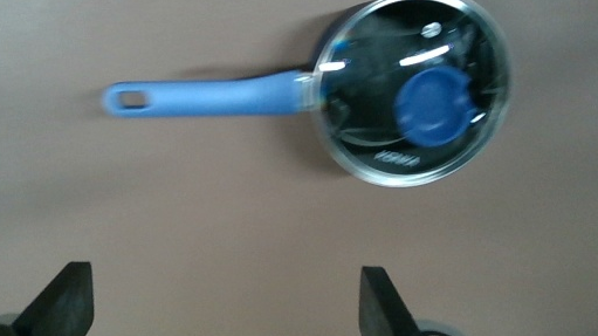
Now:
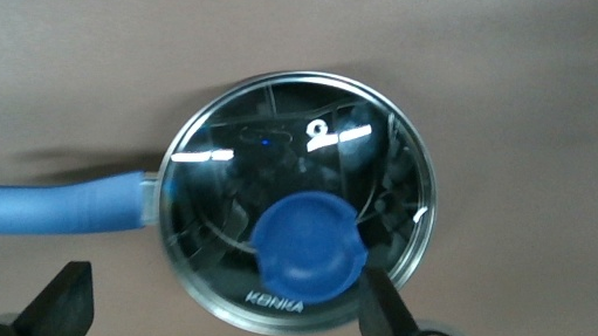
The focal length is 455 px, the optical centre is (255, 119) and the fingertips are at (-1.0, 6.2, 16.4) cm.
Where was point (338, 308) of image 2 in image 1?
[450, 159]
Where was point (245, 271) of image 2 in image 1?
[373, 142]
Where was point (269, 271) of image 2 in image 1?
[408, 124]
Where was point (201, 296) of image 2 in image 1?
[347, 159]
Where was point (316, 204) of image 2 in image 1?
[439, 75]
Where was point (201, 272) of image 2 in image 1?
[345, 142]
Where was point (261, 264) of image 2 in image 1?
[402, 120]
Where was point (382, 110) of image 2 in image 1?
[471, 19]
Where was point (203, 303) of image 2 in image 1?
[347, 165]
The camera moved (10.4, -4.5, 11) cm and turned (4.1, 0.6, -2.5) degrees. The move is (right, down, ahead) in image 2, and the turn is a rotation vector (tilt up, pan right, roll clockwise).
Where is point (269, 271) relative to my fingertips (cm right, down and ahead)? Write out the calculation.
Same point in image 1: (408, 124)
Lens distortion: small
With the camera's turn undone = (408, 124) rotated by (-4.1, -0.6, 2.5) degrees = (402, 163)
Shift in x = 402 - 269 = 133 px
Pixels from centre = 402 - 255 = 147 px
Depth = (focal length · move right - pixels from centre · move ahead) / shift = (455 · 10.4 - 147 · 11) / 133 = (4732 - 1617) / 133 = 3115 / 133 = 23.4 cm
Right of the camera = (x - centre x) · depth / focal length = (269 - 255) · 23.4 / 455 = 0.7 cm
Down from the camera = (y - centre y) · depth / focal length = (271 - 119) · 23.4 / 455 = 7.8 cm
From the fingertips = (right, down, depth) - fingertips = (0.7, 7.8, 23.4) - (-1.0, 6.2, 16.4) = (1.7, 1.6, 7.0) cm
Is that point where the fingertips would close? no
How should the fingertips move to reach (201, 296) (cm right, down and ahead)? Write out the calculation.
Same point in image 1: (347, 159)
Lens distortion: small
With the camera's turn undone = (347, 159) rotated by (-4.1, -0.6, 2.5) degrees = (340, 196)
Shift in x = 340 - 201 = 139 px
Pixels from centre = 340 - 255 = 85 px
Depth = (focal length · move right - pixels from centre · move ahead) / shift = (455 · 10.4 - 85 · 11) / 139 = (4732 - 935) / 139 = 3797 / 139 = 27.3 cm
Right of the camera = (x - centre x) · depth / focal length = (201 - 255) · 27.3 / 455 = -3.2 cm
Down from the camera = (y - centre y) · depth / focal length = (296 - 119) · 27.3 / 455 = 10.6 cm
From the fingertips = (right, down, depth) - fingertips = (-3.2, 10.6, 27.3) - (-1.0, 6.2, 16.4) = (-2.2, 4.4, 10.9) cm
Is that point where the fingertips would close? no
